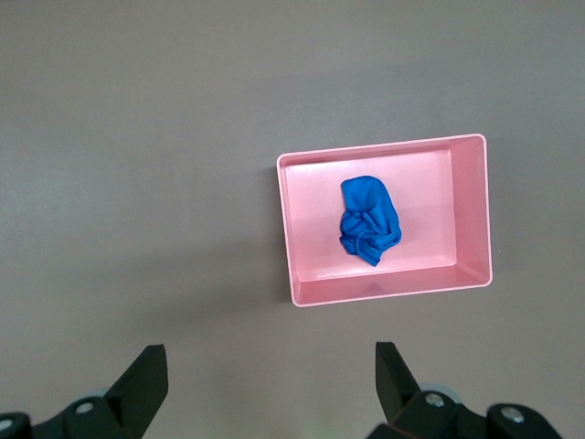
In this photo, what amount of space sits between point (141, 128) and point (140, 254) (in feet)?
0.74

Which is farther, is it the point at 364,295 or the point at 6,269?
the point at 6,269

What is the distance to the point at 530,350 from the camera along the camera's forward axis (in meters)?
0.67

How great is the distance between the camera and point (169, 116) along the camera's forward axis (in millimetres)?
618

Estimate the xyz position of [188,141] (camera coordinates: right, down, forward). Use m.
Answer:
(-0.187, -0.141, 0.623)

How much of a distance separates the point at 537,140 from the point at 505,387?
1.546ft

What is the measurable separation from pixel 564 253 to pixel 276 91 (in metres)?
0.60

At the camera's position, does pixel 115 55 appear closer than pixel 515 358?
Yes

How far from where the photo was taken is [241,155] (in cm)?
62.7

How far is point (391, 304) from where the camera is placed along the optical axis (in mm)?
661

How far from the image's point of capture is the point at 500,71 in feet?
2.00

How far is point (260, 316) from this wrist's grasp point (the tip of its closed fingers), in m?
0.52

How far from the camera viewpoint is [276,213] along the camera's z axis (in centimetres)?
64.0

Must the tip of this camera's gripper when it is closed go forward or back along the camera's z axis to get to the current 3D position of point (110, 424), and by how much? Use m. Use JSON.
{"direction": "back", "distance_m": 0.071}

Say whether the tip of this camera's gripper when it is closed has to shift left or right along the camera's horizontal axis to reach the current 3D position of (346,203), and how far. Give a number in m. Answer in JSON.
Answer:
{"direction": "right", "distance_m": 0.103}

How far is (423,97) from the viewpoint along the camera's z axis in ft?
2.02

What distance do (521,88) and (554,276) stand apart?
0.35 meters

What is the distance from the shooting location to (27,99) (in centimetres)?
61.4

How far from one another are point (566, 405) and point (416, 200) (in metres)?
0.51

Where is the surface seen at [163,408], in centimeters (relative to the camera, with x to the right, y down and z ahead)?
(-25.7, 36.6, 68.5)

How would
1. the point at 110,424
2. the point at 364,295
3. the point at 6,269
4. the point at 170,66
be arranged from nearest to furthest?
the point at 110,424 → the point at 364,295 → the point at 170,66 → the point at 6,269

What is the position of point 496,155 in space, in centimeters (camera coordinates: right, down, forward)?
(36.1, -11.8, 62.8)

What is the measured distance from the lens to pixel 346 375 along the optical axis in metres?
0.68

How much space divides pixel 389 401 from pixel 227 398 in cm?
64.4

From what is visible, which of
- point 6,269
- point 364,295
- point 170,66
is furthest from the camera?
point 6,269

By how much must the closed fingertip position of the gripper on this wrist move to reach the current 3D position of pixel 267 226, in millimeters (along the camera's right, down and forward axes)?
(-39, -50, 479)

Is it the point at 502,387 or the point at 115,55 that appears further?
the point at 502,387
